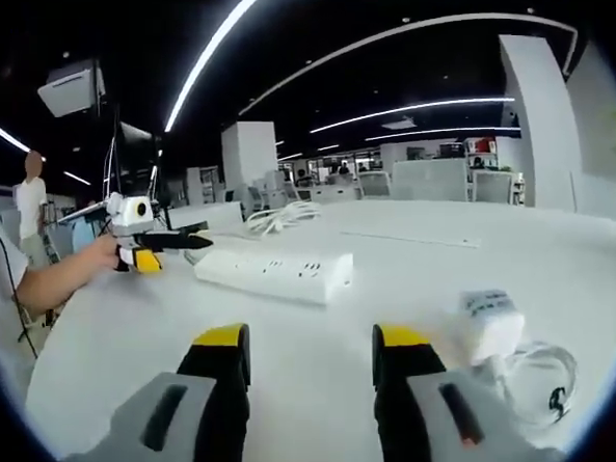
measured depth of point (x=411, y=257) (meters):
0.277
measured depth of point (x=352, y=372) (meters):
0.113
measured depth of point (x=122, y=219) (meters):
0.266
measured depth of point (x=219, y=308) (meters):
0.205
measured depth of point (x=422, y=116) (meters):
3.850
measured depth of point (x=355, y=395) (meters):
0.094
point (x=422, y=116) to point (x=352, y=372) dist (meters):
5.170
point (x=209, y=70) camera distance (meters):
2.323
